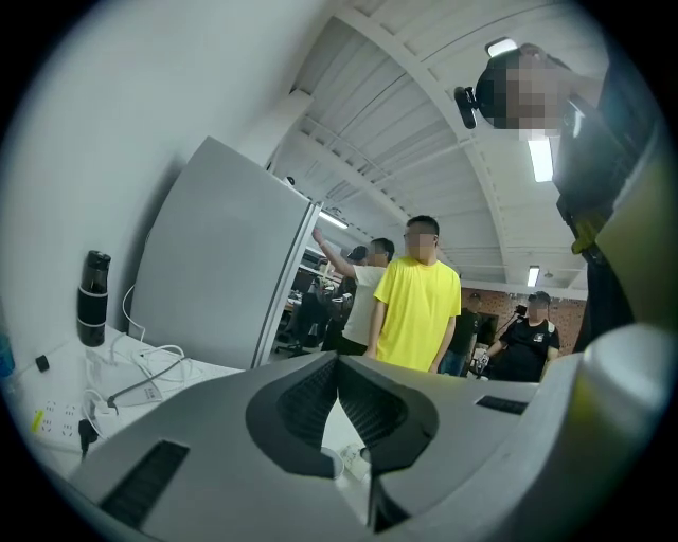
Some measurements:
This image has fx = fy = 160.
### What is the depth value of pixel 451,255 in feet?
around 11.3 ft

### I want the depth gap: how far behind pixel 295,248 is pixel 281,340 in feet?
around 6.5 ft

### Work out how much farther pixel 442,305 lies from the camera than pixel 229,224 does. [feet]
around 1.5 ft

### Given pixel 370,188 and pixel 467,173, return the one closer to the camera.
pixel 467,173

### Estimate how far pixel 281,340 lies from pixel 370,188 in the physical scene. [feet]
around 9.5 ft

